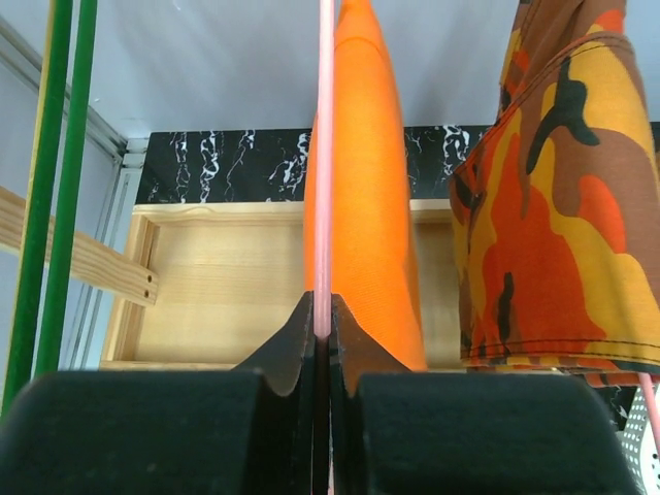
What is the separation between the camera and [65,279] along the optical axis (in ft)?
0.691

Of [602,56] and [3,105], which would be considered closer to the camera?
[602,56]

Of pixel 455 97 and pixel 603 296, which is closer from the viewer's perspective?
pixel 603 296

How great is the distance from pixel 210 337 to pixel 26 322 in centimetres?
37.8

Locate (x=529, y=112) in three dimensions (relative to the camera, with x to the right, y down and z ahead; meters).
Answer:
(0.139, -0.097, 0.280)

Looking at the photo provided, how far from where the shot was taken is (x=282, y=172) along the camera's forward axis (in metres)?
0.638

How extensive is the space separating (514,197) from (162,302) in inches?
19.18

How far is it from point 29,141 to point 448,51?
56.2 centimetres

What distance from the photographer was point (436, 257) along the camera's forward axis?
1.836 ft

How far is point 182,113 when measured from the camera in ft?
2.094

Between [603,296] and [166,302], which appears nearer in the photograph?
[603,296]

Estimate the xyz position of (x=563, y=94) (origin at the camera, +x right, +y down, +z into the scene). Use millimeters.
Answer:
(143, -97, 245)

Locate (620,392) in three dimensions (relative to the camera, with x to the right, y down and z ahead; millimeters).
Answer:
(353, 173, 486)

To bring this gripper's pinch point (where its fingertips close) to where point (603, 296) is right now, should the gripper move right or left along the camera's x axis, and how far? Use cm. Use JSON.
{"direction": "right", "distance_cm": 13.3}

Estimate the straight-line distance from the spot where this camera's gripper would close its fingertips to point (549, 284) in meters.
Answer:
0.143

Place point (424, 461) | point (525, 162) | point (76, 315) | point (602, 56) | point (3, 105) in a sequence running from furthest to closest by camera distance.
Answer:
point (76, 315)
point (3, 105)
point (525, 162)
point (602, 56)
point (424, 461)

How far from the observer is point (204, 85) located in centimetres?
57.3

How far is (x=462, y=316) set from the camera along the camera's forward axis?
38.5cm

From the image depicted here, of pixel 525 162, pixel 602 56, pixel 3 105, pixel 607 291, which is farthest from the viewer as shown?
pixel 3 105

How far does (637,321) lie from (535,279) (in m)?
0.059

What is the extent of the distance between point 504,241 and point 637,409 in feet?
1.055

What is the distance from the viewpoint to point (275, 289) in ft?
1.860

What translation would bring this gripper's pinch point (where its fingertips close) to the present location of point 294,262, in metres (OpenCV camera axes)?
(-0.051, -0.003, 0.428)

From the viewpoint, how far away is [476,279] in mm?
336

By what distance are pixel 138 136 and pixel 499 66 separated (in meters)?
0.588

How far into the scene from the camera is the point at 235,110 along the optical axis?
627mm

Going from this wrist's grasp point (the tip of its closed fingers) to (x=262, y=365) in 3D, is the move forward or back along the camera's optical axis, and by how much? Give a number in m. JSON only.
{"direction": "back", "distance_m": 0.069}
